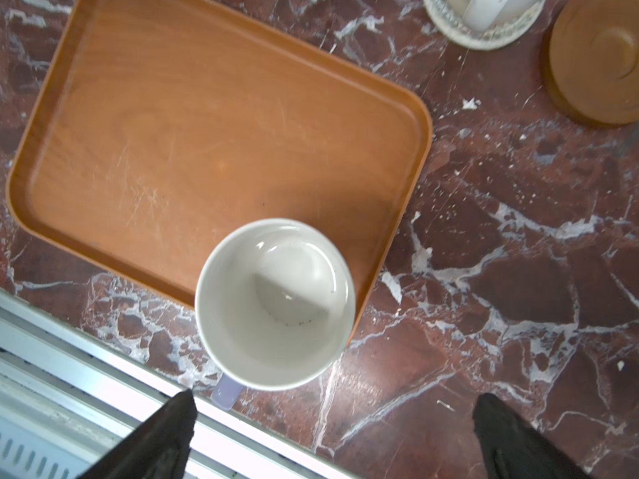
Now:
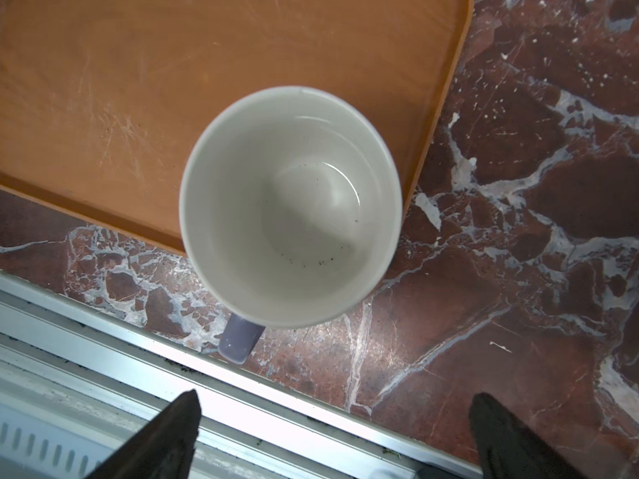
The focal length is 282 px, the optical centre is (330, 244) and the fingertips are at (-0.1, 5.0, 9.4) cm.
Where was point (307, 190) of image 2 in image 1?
[294, 264]
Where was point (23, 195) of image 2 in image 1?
[55, 243]
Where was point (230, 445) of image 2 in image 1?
[209, 475]
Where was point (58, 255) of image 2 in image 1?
[79, 295]
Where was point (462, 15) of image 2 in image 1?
[424, 141]
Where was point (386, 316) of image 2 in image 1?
[352, 372]
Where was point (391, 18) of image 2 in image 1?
[370, 137]
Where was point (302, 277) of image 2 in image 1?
[284, 334]
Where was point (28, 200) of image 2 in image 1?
[59, 247]
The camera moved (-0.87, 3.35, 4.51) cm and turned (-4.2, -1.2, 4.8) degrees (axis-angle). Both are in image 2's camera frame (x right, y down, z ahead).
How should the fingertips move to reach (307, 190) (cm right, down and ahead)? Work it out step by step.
Match in image 1: (294, 264)
Lens distortion: small, but non-square pixels can throw off triangulation
Estimated depth: about 19.1 cm
Right of the camera: about -1.6 cm
Down from the camera: about -3.4 cm
Offset = (right, down, depth) - fingertips = (-1.6, -3.4, 19.1) - (-0.1, 5.0, 9.4) = (-1.5, -8.4, 9.7) cm
Between the fingers? no
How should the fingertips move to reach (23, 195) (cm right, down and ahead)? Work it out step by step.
Match in image 1: (55, 243)
Lens distortion: small
With the camera's turn undone = (55, 243) rotated by (4.2, 1.2, -4.8) degrees = (66, 245)
Shift in y = 245 - 195 = 50 px
Pixels from centre = 245 - 244 = 1 px
Depth = (focal length * move down - pixels from centre * move ahead) / shift = (282 * 3.35 - 1 * 4.51) / 50 = (944.7 - 4.51) / 50 = 940.19 / 50 = 18.8 cm
Right of the camera: about -20.5 cm
Down from the camera: about -3.1 cm
Offset = (right, down, depth) - fingertips = (-20.5, -3.1, 18.8) - (-0.1, 5.0, 9.4) = (-20.4, -8.1, 9.4) cm
Between the fingers? no
